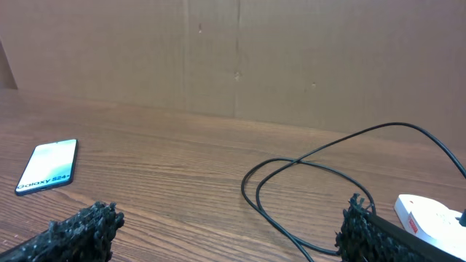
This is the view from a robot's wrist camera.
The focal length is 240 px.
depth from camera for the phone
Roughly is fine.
41 cm.
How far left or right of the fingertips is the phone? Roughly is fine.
Left 32 cm.
